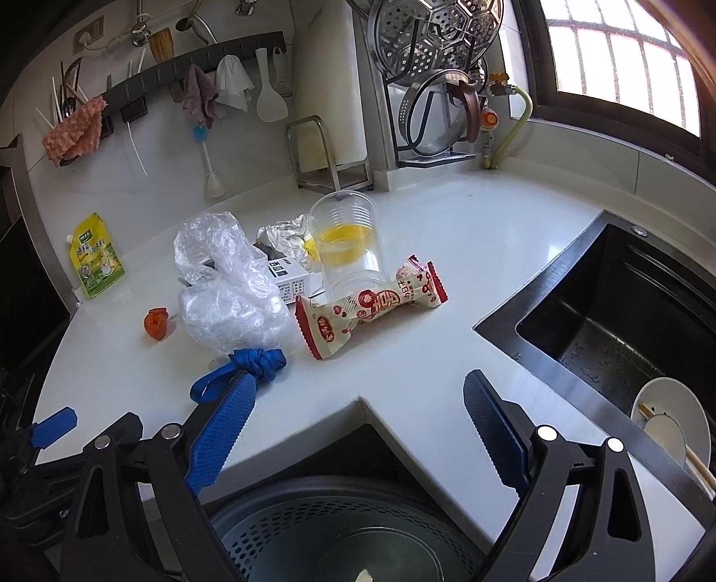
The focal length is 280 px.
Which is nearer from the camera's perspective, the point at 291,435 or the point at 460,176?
the point at 291,435

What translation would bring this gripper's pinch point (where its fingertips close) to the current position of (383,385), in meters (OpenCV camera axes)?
(0.014, 0.014, 0.041)

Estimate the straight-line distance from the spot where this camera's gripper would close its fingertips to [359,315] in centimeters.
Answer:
5.6

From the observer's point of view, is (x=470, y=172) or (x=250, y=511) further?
(x=470, y=172)

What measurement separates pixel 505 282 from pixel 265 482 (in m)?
0.270

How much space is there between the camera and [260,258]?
20.0 centimetres

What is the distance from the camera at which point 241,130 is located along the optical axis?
49.7 cm

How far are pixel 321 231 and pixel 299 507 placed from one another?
24.2 cm

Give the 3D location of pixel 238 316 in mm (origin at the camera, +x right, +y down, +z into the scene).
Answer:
(-82, 8, 172)

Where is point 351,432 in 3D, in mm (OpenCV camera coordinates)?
(-6, 95, 191)

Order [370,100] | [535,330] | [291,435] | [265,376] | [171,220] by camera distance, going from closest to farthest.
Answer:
1. [291,435]
2. [265,376]
3. [535,330]
4. [370,100]
5. [171,220]

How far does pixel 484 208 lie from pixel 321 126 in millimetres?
303

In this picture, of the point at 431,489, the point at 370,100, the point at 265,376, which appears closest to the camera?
the point at 431,489

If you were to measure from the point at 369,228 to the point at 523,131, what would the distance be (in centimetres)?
53.9

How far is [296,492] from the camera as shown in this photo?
17.6 centimetres

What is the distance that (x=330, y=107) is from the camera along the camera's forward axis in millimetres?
375

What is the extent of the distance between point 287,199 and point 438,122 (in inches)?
14.44

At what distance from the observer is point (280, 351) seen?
0.190m

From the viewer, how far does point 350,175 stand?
1.602 ft

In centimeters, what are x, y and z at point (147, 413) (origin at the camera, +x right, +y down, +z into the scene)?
(-18.1, 9.2, 17.0)

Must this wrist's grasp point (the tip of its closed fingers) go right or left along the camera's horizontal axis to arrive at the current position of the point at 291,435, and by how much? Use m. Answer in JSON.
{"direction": "left", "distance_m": 0.043}

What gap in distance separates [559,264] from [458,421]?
0.702ft

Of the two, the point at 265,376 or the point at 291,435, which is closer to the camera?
the point at 291,435

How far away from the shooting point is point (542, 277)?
0.739ft

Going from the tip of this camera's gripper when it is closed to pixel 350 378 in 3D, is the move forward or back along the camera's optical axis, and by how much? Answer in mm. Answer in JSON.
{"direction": "forward", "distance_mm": 50}

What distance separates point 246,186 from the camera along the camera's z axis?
1.898 ft

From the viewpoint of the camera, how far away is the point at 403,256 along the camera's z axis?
29.1cm
